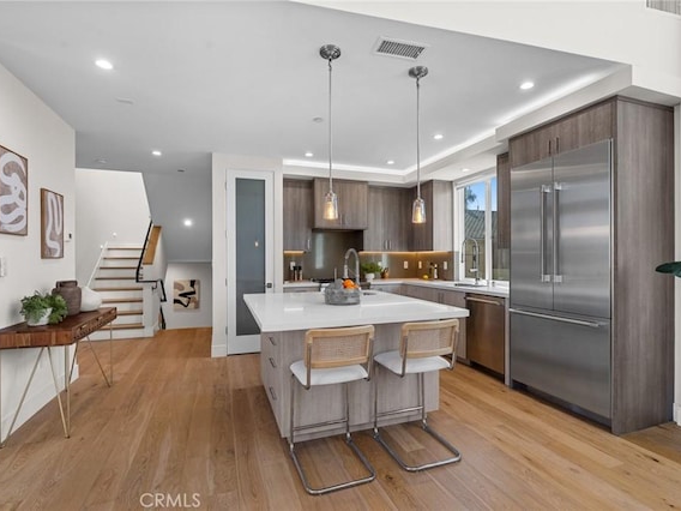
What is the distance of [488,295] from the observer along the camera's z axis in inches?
159

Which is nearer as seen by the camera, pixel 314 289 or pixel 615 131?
pixel 615 131

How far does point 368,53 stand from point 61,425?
368 centimetres

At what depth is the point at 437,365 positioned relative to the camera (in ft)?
8.31

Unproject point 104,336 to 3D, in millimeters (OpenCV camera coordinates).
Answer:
(-3822, 1316, 6091)

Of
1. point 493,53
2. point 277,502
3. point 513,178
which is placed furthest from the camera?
point 513,178

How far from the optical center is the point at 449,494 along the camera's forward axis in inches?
80.6

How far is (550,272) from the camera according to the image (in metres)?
3.17

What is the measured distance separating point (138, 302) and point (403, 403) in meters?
5.45

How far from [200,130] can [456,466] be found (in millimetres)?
3922

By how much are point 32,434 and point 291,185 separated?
4169 mm

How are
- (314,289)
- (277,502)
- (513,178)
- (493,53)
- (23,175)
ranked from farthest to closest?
(314,289)
(513,178)
(23,175)
(493,53)
(277,502)

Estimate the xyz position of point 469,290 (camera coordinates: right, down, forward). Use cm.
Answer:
(154, 42, 434)

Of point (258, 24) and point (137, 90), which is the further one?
point (137, 90)

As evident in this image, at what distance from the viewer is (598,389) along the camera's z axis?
2802 mm

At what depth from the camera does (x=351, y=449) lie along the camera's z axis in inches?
101

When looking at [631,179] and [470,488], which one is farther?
[631,179]

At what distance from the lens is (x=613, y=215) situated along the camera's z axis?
272 cm

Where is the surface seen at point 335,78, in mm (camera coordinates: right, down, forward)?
(-38, -1368, 2850)

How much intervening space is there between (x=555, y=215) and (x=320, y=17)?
95.6 inches

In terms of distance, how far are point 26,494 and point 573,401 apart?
382 centimetres

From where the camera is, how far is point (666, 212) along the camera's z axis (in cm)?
287

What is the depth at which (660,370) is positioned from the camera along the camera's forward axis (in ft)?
9.39
